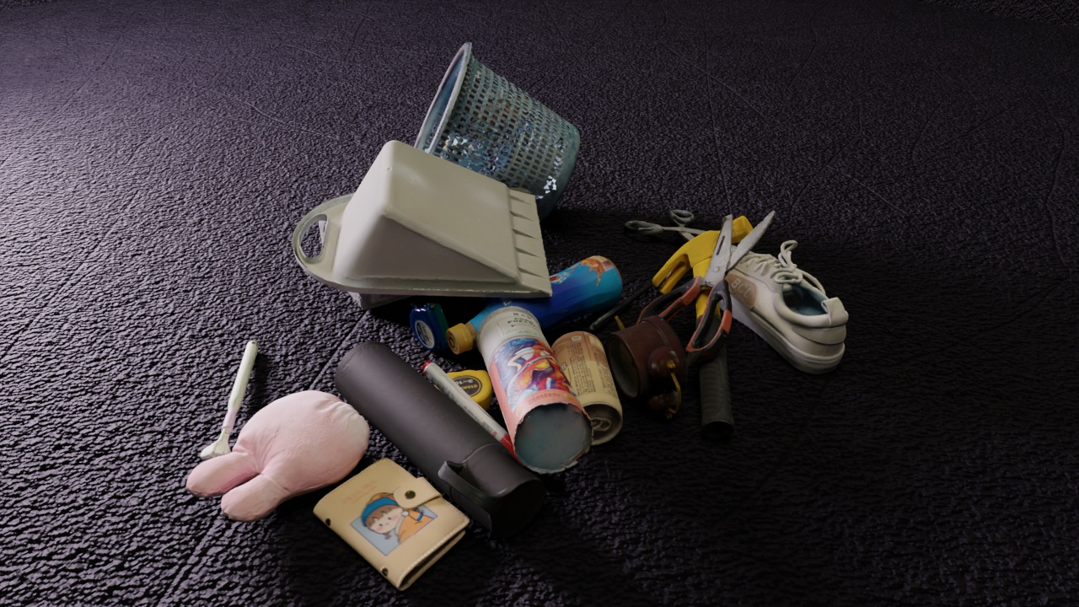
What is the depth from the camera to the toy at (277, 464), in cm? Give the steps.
Opposite edges: (224, 514), (347, 402)
True span across the line of sight ~ 14.9 cm
Apparent span = sqrt((347 - 224)**2 + (514 - 402)**2) = 166 px
Focal length ~ 770 px
Distance = focal length * true span / apparent span = 770 * 14.9 / 166 = 69.1 cm
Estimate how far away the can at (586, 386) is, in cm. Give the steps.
Opposite edges: (571, 331), (614, 437)
True span across the line of sight ~ 11.4 cm
Apparent span = sqrt((614 - 571)**2 + (437 - 331)**2) = 114 px
Distance = focal length * true span / apparent span = 770 * 11.4 / 114 = 77.0 cm
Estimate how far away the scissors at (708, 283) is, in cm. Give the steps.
Opposite edges: (743, 218), (687, 360)
True span across the line of sight ~ 16.8 cm
Apparent span = sqrt((743 - 687)**2 + (360 - 218)**2) = 153 px
Distance = focal length * true span / apparent span = 770 * 16.8 / 153 = 84.5 cm
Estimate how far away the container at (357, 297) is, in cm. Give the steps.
Opposite edges: (318, 221), (400, 299)
True span across the line of sight ~ 14.1 cm
Apparent span = sqrt((400 - 318)**2 + (299 - 221)**2) = 113 px
Distance = focal length * true span / apparent span = 770 * 14.1 / 113 = 96.1 cm
